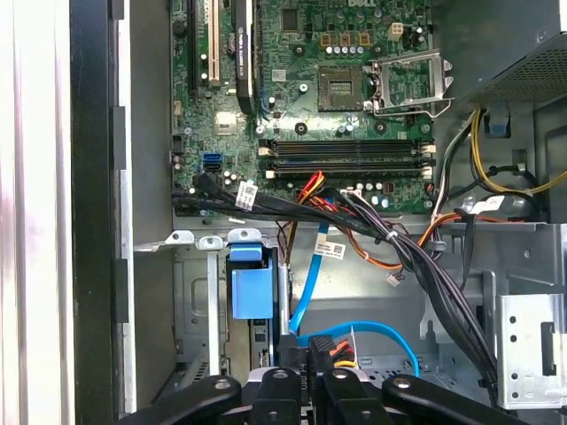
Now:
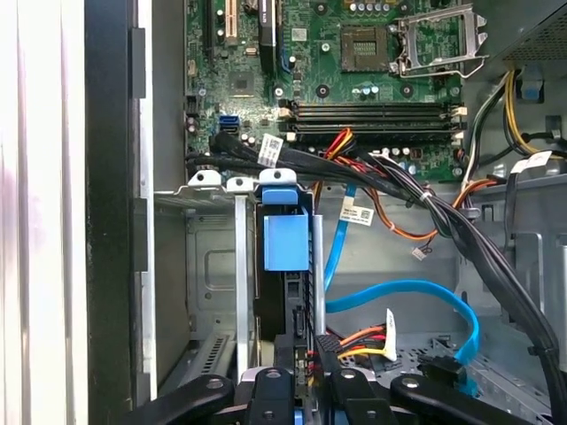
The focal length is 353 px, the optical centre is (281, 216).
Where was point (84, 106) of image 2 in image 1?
[71, 179]
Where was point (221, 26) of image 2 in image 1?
[205, 68]
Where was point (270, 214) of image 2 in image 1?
[238, 268]
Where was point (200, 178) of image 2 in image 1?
[176, 237]
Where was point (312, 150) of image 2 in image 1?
[290, 186]
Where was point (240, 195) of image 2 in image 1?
[211, 251]
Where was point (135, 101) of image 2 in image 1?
[116, 172]
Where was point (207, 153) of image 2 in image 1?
[192, 189]
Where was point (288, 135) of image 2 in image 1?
[267, 173]
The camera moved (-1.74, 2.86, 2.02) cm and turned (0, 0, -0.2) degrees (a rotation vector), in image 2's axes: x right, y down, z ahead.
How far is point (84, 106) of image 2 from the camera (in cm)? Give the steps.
Match in image 1: (71, 179)
Lens distortion: small
With the camera's turn undone = (71, 179) rotated by (0, 0, 0.2) degrees = (71, 178)
Shift in y = 178 - 106 = 72 px
Pixels from centre = 178 - 216 = -38 px
Depth = (focal length * move down - pixels from centre * move ahead) / shift = (353 * 2.86 - (-38) * 2.02) / 72 = (1009.58 - (-76.76)) / 72 = 1086.34 / 72 = 15.1 cm
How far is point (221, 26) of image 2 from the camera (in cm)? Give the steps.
Match in image 1: (205, 68)
Lens distortion: small
With the camera's turn undone = (205, 68) rotated by (0, 0, 0.2) degrees = (206, 68)
Shift in y = 68 - 26 = 42 px
Pixels from centre = 68 - 216 = -148 px
Depth = (focal length * move down - pixels from centre * move ahead) / shift = (353 * 2.86 - (-148) * 2.02) / 42 = (1009.58 - (-298.96)) / 42 = 1308.54 / 42 = 31.2 cm
